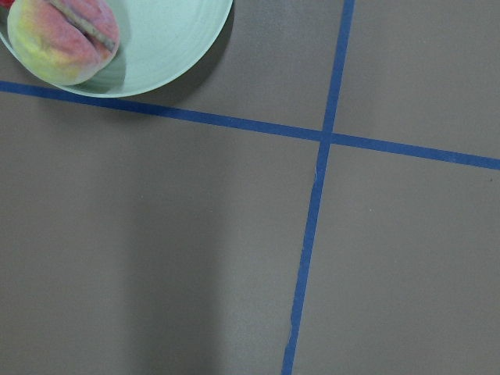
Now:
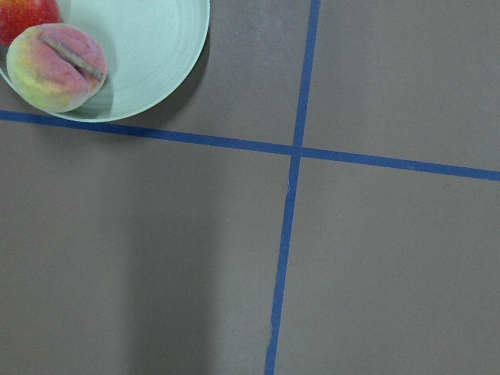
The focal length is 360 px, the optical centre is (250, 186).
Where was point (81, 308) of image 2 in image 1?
[88, 299]
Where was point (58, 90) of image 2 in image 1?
[65, 60]
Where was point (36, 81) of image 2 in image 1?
[40, 49]
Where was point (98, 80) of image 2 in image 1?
[110, 51]
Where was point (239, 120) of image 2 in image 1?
[264, 101]
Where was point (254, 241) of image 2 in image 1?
[275, 233]
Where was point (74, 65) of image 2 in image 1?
[84, 32]
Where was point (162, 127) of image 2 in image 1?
[179, 106]
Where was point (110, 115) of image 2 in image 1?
[122, 90]
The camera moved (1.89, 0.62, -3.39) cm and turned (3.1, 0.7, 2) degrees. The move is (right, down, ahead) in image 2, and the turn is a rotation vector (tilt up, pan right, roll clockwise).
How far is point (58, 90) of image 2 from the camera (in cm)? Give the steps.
Same point in image 1: (65, 60)
Lens distortion: small
Without the rotation = (65, 60) rotated by (-3.1, -0.7, -2) degrees = (59, 87)
Disparity in y = 87 − 90 = -3 px, too small to triangulate
Depth by eye ≈ 32.3 cm
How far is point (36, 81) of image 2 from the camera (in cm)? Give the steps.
Same point in image 1: (40, 49)
Lens distortion: small
Without the rotation = (40, 49) rotated by (-3.1, -0.7, -2) degrees = (34, 77)
Disparity in y = 77 − 81 = -4 px, too small to triangulate
Depth by eye ≈ 31.5 cm
